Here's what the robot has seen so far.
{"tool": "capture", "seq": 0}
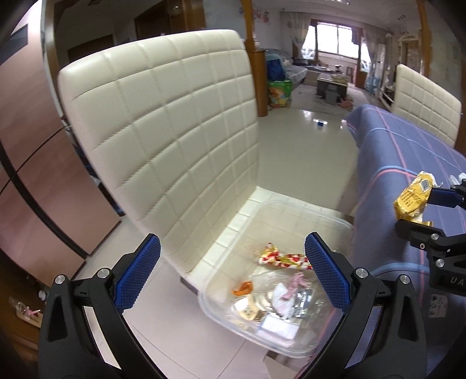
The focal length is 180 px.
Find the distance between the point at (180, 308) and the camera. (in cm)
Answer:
71.4 centimeters
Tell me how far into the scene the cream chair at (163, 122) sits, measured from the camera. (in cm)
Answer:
24.2 centimeters
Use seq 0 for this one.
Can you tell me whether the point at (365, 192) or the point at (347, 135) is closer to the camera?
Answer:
The point at (365, 192)
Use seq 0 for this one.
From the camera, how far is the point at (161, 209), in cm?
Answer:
27.4 centimeters
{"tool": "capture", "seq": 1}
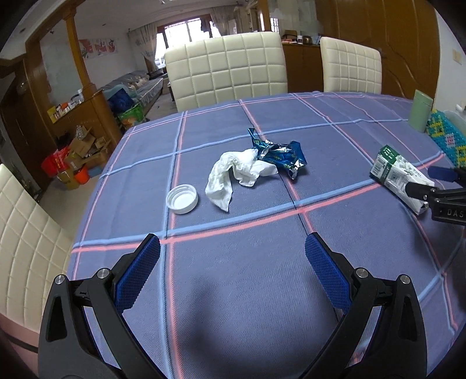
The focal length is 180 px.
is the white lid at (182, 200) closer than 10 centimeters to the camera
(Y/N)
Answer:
N
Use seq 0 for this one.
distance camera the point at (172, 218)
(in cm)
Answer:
30.2 centimeters
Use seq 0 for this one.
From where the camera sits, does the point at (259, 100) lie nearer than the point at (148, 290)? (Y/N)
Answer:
N
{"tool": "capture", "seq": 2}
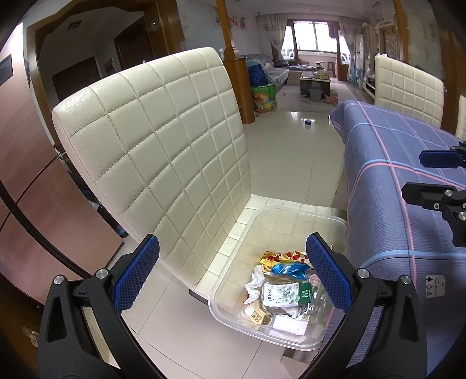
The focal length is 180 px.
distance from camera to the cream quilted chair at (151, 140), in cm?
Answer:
25.6 centimeters
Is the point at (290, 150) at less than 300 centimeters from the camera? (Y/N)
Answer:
Y
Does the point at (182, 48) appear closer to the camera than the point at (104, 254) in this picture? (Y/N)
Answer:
N
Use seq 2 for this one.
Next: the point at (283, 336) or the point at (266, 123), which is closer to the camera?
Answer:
The point at (283, 336)
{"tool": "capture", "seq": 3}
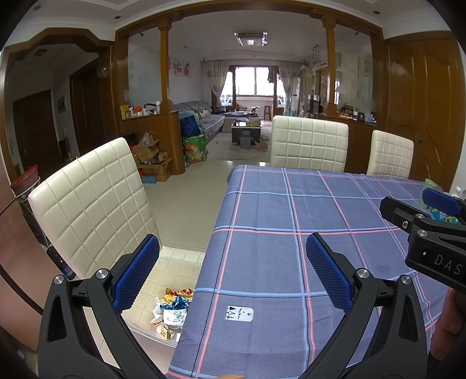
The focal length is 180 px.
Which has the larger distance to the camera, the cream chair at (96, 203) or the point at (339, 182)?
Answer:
The point at (339, 182)
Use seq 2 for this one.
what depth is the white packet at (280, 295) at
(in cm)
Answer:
31.5 centimeters
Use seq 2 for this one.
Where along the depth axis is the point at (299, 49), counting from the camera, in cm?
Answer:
409.0 centimeters
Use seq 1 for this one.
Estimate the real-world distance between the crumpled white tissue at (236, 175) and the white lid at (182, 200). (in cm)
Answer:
7.2 centimeters
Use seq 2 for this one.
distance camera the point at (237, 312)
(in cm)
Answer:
35.5 centimeters
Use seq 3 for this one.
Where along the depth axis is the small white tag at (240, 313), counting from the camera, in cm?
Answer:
23.5 centimeters
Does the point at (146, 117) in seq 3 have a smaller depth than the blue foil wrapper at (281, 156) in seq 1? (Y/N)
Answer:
N
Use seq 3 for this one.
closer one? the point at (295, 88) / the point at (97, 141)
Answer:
The point at (97, 141)
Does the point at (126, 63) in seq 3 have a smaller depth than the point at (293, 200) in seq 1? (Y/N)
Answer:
N
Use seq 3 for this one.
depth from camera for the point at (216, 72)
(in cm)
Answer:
503.6 centimeters
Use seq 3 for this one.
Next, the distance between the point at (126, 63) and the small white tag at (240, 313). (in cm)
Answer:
301.1 centimeters
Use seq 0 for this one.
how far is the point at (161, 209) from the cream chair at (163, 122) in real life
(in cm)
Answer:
13.6 centimeters
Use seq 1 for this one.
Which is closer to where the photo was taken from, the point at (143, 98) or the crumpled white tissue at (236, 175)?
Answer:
The crumpled white tissue at (236, 175)
